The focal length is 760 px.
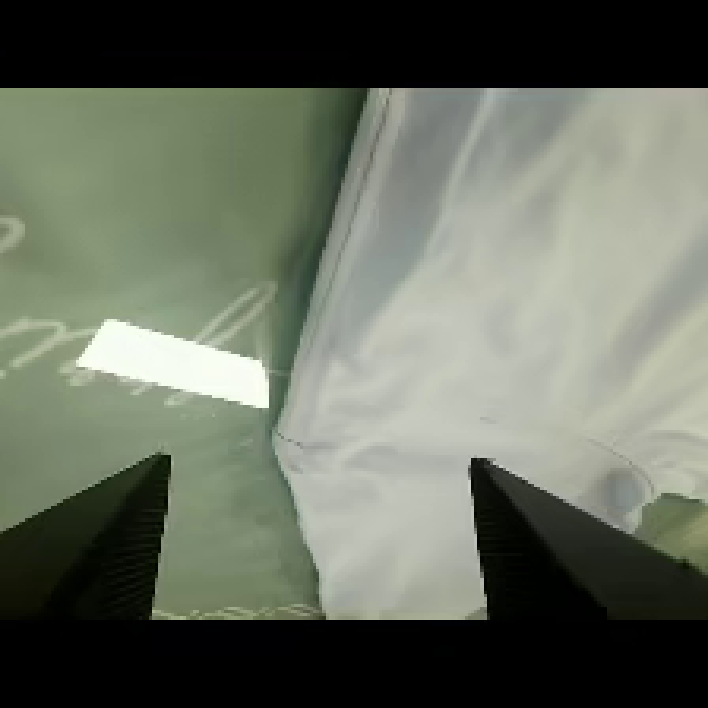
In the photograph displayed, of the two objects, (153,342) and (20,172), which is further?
(153,342)

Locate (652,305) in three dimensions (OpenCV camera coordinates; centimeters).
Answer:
(12.5, -2.4, 29.3)

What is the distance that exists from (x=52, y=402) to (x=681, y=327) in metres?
0.247

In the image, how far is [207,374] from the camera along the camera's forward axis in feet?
0.702

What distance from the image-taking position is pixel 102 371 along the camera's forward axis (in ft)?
0.645

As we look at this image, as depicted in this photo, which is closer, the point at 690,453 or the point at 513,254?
the point at 513,254

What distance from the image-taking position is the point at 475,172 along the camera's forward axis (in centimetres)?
21.2

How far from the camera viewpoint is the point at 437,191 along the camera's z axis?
210 mm

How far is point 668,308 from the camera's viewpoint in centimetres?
29.9

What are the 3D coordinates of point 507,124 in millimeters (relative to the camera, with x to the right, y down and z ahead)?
(48, -66, 206)

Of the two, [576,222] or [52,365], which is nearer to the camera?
[52,365]

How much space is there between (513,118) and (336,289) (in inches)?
2.62

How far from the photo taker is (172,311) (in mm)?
194

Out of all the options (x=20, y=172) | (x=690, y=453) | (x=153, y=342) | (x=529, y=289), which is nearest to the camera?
(x=20, y=172)

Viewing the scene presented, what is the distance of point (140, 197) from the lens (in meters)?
0.170

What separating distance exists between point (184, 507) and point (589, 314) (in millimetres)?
160

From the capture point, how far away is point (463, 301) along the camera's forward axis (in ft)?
0.801

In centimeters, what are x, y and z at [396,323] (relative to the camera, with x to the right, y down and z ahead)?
(2.1, -1.3, 23.6)

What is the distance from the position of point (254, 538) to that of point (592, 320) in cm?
14.9

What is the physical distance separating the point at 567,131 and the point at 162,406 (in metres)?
0.139

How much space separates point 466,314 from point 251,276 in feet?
0.271

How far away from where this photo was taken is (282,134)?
0.574 ft

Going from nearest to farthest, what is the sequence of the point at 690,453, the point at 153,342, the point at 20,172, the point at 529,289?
the point at 20,172
the point at 153,342
the point at 529,289
the point at 690,453
